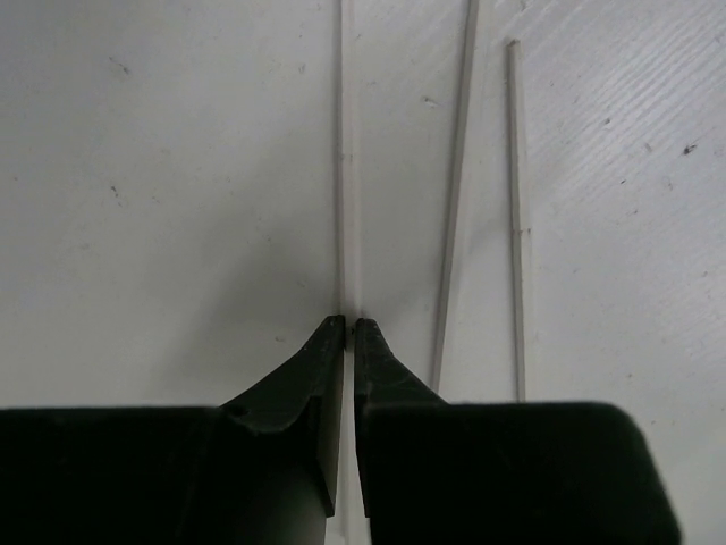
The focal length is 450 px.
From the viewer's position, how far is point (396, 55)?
0.111 meters

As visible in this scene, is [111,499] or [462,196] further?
[462,196]

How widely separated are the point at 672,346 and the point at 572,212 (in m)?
0.067

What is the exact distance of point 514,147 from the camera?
0.122 meters

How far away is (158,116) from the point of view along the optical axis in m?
0.119

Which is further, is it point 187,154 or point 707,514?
point 707,514

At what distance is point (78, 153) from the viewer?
12.4 centimetres

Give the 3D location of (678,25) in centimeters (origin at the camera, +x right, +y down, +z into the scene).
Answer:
(7.6, -6.2, 10.7)

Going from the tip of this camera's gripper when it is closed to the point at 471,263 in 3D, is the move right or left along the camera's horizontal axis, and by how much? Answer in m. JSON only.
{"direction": "right", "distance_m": 0.039}

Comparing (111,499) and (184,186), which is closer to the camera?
(111,499)

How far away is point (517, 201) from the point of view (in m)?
0.129

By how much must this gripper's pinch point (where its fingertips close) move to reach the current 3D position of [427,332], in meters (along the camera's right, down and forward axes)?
(0.027, 0.002, 0.003)

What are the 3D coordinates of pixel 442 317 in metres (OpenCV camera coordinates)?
(0.026, 0.013, 0.149)

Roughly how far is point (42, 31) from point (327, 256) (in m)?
0.092

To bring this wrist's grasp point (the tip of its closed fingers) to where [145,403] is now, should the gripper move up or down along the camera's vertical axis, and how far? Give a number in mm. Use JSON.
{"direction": "down", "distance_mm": 32}

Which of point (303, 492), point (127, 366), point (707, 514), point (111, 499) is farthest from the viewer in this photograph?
point (707, 514)

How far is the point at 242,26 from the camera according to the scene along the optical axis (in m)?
0.109

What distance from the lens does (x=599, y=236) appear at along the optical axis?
0.134m

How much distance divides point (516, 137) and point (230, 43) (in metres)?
0.078

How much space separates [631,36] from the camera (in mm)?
108

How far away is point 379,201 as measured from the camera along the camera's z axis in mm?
130

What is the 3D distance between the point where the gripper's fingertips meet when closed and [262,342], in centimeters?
3.2

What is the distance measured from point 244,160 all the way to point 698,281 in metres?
0.146

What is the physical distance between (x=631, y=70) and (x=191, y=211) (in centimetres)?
12.6

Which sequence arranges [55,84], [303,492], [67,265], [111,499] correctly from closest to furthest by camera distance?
[111,499] → [303,492] → [55,84] → [67,265]

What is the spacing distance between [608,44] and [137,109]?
0.403 ft

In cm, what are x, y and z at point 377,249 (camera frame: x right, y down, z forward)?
(0.3, -0.9, 13.7)
